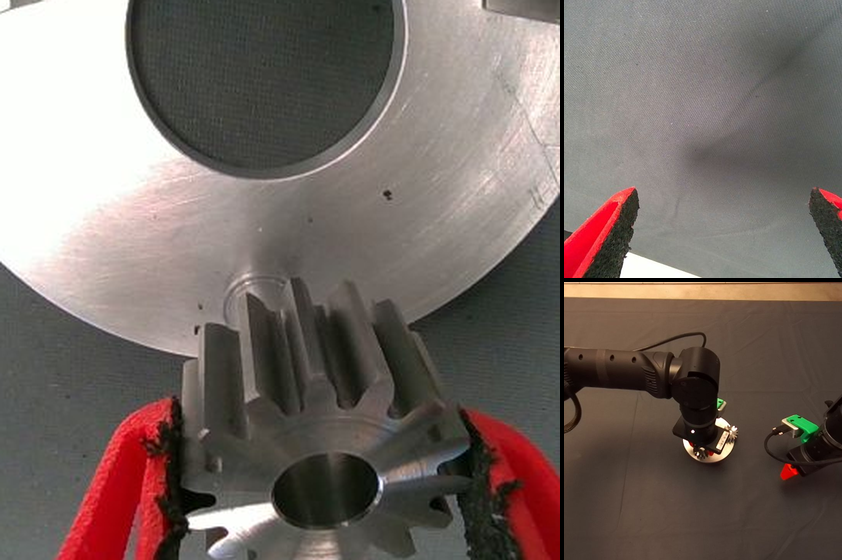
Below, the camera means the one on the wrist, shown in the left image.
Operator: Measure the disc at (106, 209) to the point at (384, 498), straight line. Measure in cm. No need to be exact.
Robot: The vector from the disc at (106, 209) to the point at (384, 498) has a length of 7 cm.
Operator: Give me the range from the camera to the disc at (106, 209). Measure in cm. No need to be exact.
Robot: The disc at (106, 209) sits 12 cm from the camera.
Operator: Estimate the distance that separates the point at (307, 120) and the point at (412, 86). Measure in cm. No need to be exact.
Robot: Going straight from the point at (307, 120) to the point at (412, 86) covers 2 cm.
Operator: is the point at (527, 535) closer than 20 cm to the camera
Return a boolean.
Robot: true
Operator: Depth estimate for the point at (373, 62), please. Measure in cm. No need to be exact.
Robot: The point at (373, 62) sits 12 cm from the camera.
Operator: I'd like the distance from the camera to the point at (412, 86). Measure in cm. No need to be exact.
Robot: The distance from the camera to the point at (412, 86) is 12 cm.
